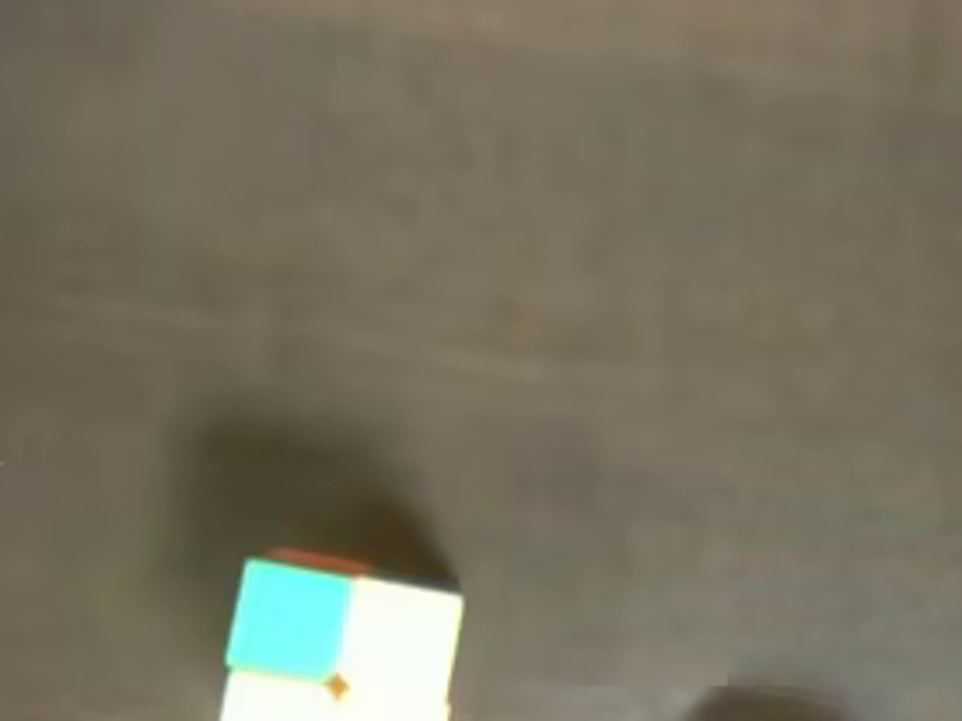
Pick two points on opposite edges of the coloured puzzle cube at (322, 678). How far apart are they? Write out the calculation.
Physical size ~ 4.9 cm
Endpoints: (230, 663), (444, 698)
Size in pixels = sqrt((444 - 230)**2 + (698 - 663)**2) = 217 px
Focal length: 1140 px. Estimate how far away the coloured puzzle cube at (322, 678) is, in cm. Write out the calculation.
Distance from the camera = focal length * physical size / size in pixels = 1140 * 4.9 / 217 = 25.7 cm
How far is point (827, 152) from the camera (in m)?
0.326
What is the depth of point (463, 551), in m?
0.310
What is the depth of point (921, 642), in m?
0.315
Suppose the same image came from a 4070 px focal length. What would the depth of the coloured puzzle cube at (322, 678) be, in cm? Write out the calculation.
Distance from the camera = focal length * physical size / size in pixels = 4070 * 4.9 / 217 = 91.9 cm
